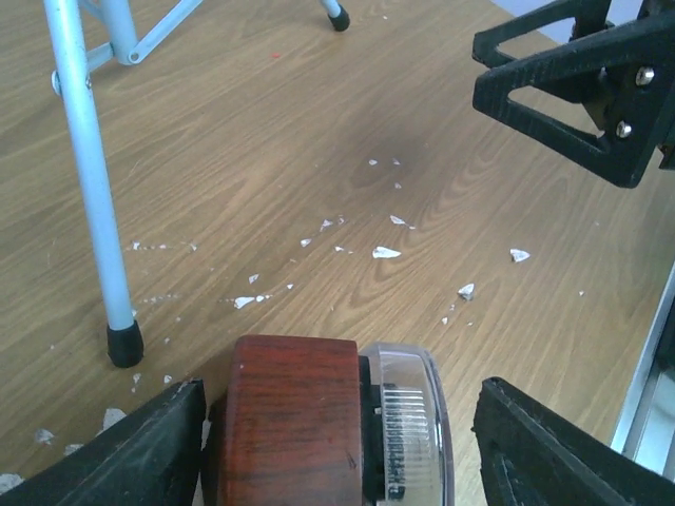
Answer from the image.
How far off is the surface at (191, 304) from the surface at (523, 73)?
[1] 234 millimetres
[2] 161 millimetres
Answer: [1]
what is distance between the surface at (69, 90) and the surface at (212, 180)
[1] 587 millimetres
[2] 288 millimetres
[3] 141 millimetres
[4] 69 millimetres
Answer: [3]
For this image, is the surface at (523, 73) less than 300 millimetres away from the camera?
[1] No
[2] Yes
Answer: [2]
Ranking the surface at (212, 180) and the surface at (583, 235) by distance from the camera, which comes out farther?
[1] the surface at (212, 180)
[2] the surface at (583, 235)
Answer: [2]
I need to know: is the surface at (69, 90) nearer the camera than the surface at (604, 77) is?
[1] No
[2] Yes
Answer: [2]
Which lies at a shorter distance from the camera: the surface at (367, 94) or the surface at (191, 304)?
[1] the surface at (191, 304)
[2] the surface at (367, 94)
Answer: [1]
